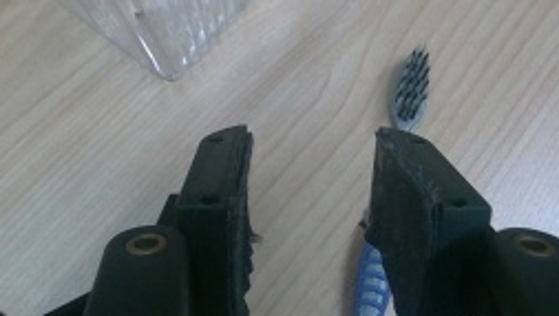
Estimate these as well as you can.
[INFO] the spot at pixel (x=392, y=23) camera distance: 20.9 cm
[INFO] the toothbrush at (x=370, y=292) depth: 16.4 cm
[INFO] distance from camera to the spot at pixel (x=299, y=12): 21.0 cm
